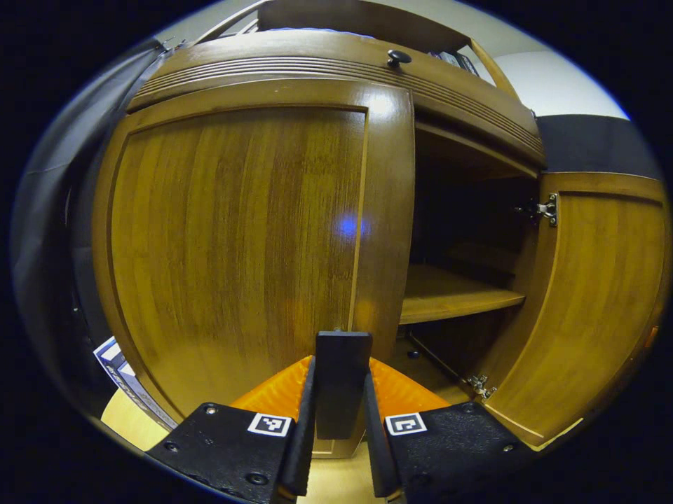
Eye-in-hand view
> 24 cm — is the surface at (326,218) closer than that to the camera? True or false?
True
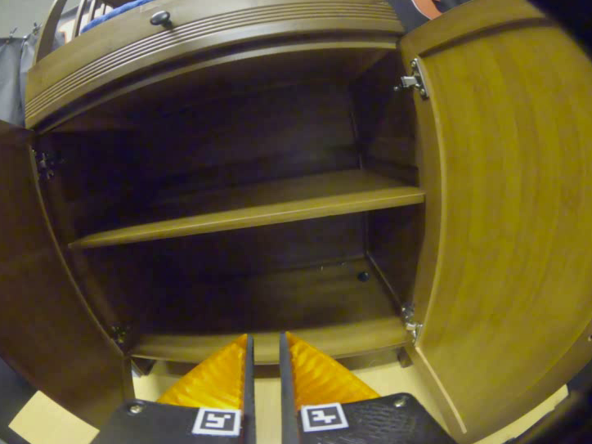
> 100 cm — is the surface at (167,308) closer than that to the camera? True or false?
True
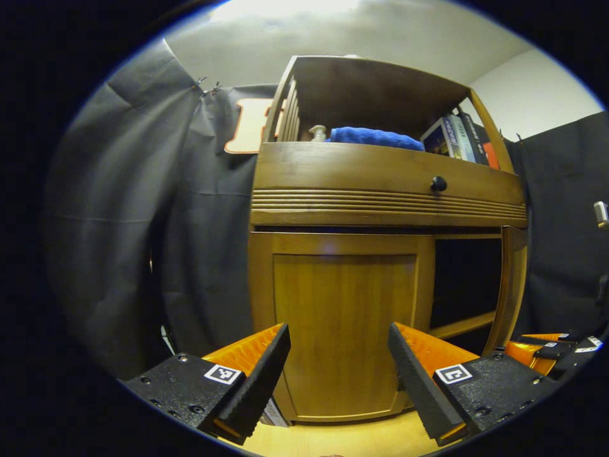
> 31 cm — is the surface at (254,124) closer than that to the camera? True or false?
False
